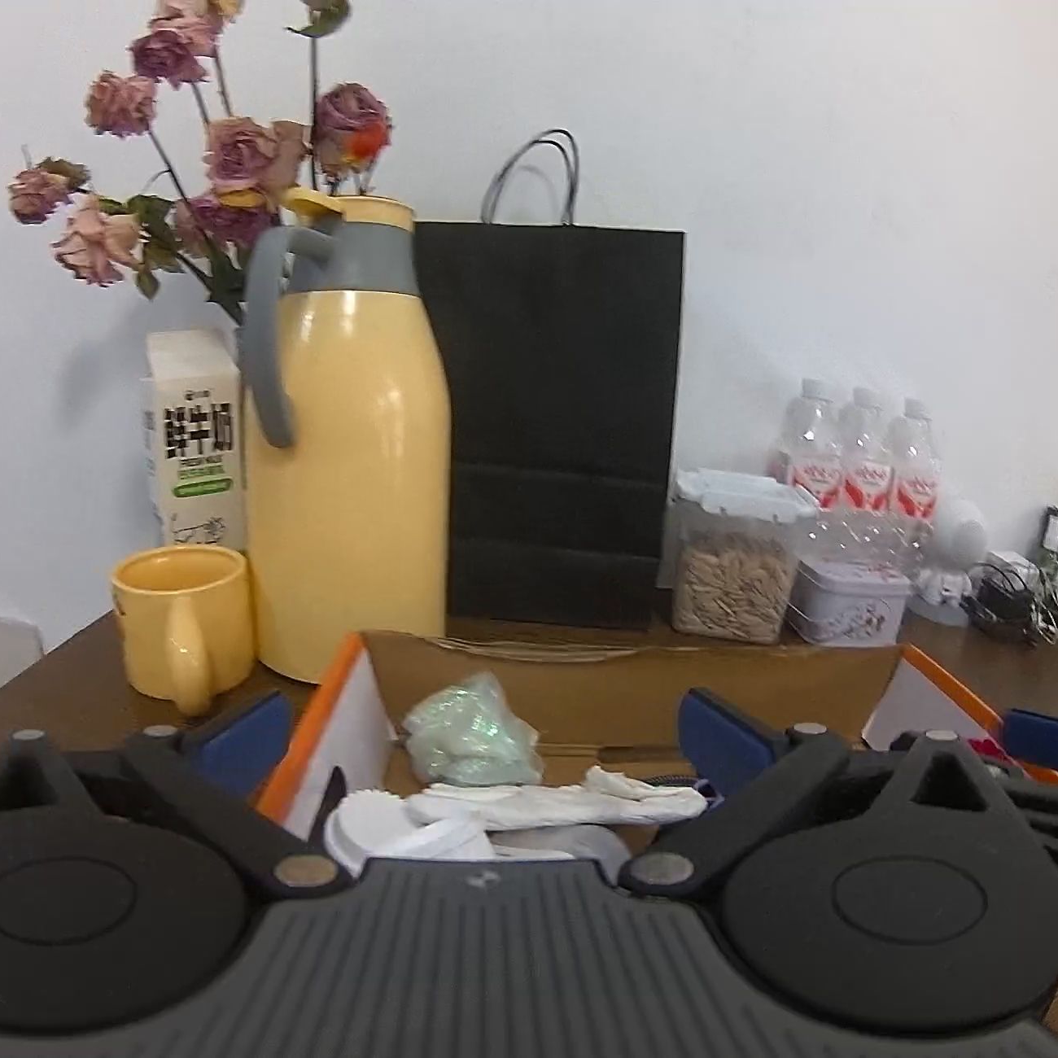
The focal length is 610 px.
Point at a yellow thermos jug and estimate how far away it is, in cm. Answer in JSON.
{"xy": [347, 395], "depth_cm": 33.9}
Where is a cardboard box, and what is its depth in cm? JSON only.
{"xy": [596, 706], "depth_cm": 31.7}
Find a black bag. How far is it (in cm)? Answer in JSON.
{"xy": [555, 325], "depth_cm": 45.5}
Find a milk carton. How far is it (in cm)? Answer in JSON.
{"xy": [194, 387], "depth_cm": 42.7}
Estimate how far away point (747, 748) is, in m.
0.10
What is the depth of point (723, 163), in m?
0.49
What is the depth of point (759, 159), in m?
0.48
